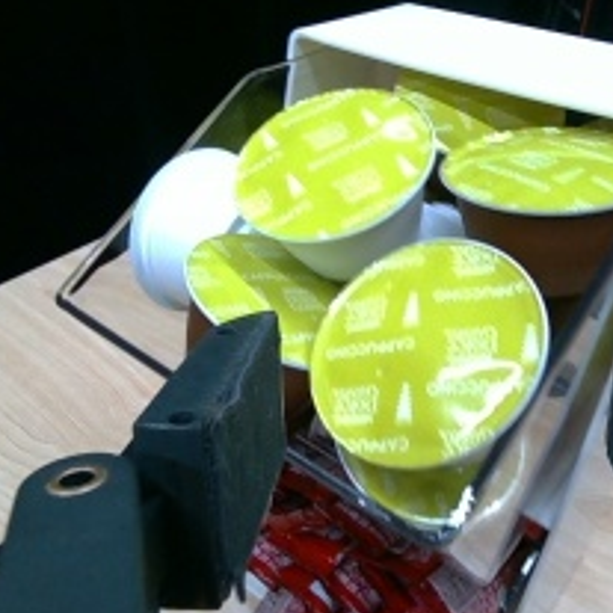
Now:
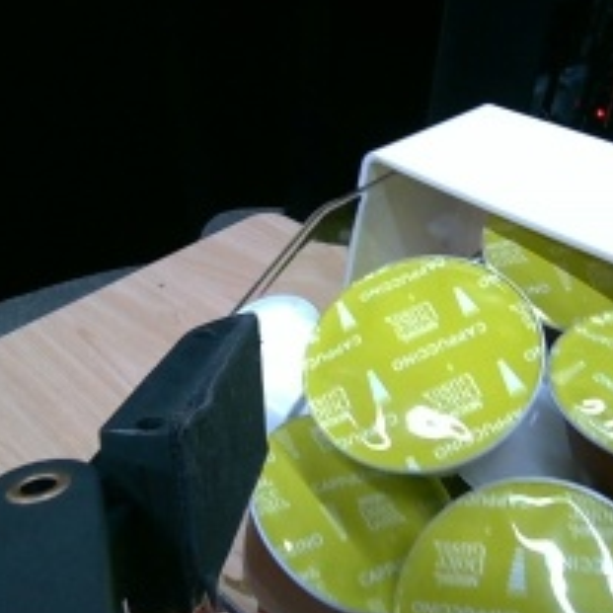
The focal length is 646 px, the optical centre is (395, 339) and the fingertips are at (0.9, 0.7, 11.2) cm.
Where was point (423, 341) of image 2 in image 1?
[333, 148]
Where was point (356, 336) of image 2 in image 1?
[277, 152]
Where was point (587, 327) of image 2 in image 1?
[478, 143]
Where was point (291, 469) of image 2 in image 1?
[223, 263]
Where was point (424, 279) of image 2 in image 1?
[336, 107]
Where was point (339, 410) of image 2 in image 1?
[262, 205]
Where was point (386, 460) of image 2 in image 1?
[301, 233]
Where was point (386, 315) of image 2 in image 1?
[303, 133]
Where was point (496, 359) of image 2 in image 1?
[394, 154]
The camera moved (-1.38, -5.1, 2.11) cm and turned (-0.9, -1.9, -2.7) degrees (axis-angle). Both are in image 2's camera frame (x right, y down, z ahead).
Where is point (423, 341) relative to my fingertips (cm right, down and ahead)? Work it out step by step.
In image 1: (333, 148)
Lens distortion: small
Without the rotation = (333, 148) rotated by (0.9, 1.9, 2.7) degrees = (364, 135)
Disparity in y = 135 - 341 = -206 px
Pixels from centre = 135 - 339 = -204 px
Depth = (focal length * move down - pixels from centre * move ahead) / disparity = (646 * (-5.1) - (-204) * 2.11) / (-206) = (-3294.6 - (-430.44)) / (-206) = -2864.16 / (-206) = 13.9 cm
Right of the camera = (x - centre x) * depth / focal length = (423 - 395) * 13.9 / 646 = 0.6 cm
Down from the camera = (y - centre y) * depth / focal length = (341 - 339) * 13.9 / 646 = 0.0 cm
From the fingertips = (right, down, depth) - fingertips = (0.6, 0.0, 13.9) - (0.9, 0.7, 11.2) = (-0.3, -0.7, 2.7) cm
Would the fingertips close on that exact spot? no
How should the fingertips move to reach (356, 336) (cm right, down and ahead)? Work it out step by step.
In image 1: (277, 152)
Lens distortion: small
Without the rotation = (277, 152) rotated by (0.9, 1.9, 2.7) degrees = (308, 137)
Disparity in y = 137 - 336 = -199 px
Pixels from centre = 137 - 339 = -202 px
Depth = (focal length * move down - pixels from centre * move ahead) / disparity = (646 * (-5.1) - (-202) * 2.11) / (-199) = (-3294.6 - (-426.22)) / (-199) = -2868.38 / (-199) = 14.4 cm
Right of the camera = (x - centre x) * depth / focal length = (356 - 395) * 14.4 / 646 = -0.9 cm
Down from the camera = (y - centre y) * depth / focal length = (336 - 339) * 14.4 / 646 = -0.1 cm
From the fingertips = (right, down, depth) - fingertips = (-0.9, -0.1, 14.4) - (0.9, 0.7, 11.2) = (-1.8, -0.8, 3.2) cm
Would the fingertips close on that exact spot? no
